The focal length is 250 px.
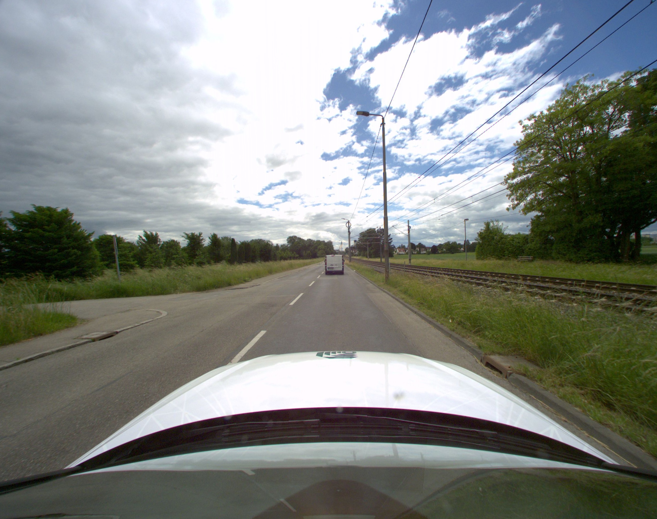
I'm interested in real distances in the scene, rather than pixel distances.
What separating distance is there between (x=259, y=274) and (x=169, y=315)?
593 inches

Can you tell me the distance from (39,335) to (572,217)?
31417mm

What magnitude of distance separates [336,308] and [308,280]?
11.2 m

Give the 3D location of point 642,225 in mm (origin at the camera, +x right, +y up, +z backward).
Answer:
(25515, 2635, -20291)

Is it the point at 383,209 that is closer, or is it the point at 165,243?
the point at 383,209

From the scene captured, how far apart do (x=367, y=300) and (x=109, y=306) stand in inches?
391

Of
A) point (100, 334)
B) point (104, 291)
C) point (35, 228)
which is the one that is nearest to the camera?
point (100, 334)

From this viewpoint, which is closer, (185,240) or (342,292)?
(342,292)

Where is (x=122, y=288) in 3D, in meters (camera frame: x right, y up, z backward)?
(-9.88, -1.39, -11.51)

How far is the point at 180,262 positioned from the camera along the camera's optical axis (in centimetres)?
2260

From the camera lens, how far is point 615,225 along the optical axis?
841 inches

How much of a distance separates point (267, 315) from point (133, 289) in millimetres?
9248

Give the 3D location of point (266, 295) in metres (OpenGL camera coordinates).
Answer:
(-3.01, -1.69, -11.11)

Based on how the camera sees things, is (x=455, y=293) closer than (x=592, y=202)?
Yes

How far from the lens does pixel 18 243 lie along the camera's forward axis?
12.4m

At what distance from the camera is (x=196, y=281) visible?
47.1 ft

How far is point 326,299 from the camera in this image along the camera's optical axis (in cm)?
938

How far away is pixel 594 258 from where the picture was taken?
820 inches

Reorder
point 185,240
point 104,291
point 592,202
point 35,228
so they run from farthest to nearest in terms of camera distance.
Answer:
point 185,240, point 592,202, point 35,228, point 104,291

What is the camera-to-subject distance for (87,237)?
556 inches

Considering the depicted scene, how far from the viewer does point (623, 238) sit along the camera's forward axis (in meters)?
20.8

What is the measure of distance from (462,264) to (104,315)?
109ft

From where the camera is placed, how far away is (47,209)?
13358 millimetres
